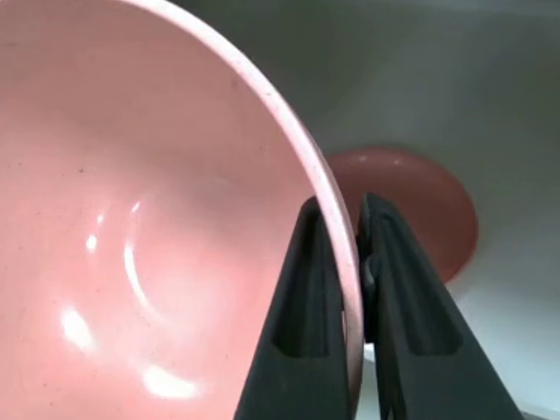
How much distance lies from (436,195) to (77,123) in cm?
30.0

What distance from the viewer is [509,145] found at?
0.43 metres

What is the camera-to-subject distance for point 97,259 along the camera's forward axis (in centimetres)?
17.7

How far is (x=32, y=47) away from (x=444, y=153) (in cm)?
37.7

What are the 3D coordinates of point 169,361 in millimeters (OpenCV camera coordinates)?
(-37, 52, 169)

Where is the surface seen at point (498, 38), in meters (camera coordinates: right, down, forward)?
(0.252, -0.196, 0.548)

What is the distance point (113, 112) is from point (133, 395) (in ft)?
0.30

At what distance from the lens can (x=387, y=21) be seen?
59.7 cm

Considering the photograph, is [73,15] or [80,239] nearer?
[73,15]

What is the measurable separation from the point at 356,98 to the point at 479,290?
248mm

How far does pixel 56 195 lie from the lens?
17.1cm

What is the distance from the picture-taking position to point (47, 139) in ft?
0.53

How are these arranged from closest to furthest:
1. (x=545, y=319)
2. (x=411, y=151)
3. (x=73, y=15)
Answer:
1. (x=73, y=15)
2. (x=545, y=319)
3. (x=411, y=151)

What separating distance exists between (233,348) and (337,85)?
415 mm

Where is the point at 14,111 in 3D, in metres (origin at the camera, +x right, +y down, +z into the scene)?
(-0.078, -0.029, 0.152)

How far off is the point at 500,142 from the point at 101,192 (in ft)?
1.24

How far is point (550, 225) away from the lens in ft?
1.20

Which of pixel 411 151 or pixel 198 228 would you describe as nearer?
pixel 198 228

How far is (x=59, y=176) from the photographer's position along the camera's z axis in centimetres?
17.0

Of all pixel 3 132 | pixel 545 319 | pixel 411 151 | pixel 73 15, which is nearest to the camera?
pixel 73 15

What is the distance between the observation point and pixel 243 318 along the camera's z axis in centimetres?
16.2

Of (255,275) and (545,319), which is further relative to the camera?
(545,319)

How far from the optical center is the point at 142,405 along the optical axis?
164mm
